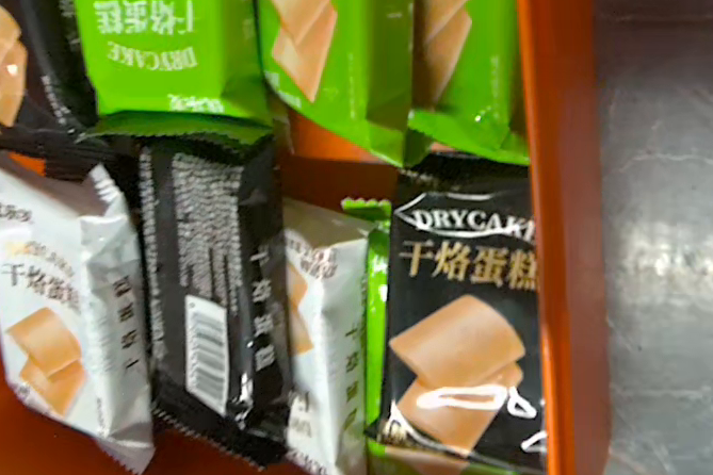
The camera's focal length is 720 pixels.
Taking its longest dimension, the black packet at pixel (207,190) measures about 7 centimeters.
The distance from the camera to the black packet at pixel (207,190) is 17 centimeters.
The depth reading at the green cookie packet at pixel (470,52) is 14 centimeters.
